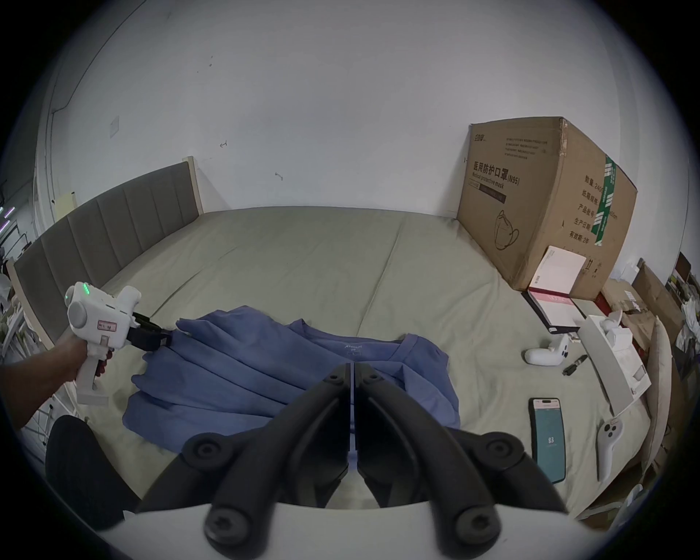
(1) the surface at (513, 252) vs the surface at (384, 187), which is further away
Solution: the surface at (384, 187)
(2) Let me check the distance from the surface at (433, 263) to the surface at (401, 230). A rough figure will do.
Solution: 24 cm
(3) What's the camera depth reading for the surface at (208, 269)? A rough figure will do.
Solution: 52 cm
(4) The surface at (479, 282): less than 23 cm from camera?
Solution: no
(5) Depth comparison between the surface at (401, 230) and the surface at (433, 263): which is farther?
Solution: the surface at (401, 230)
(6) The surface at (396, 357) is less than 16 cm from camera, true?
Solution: no
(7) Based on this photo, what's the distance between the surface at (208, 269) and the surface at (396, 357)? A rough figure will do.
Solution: 55 cm
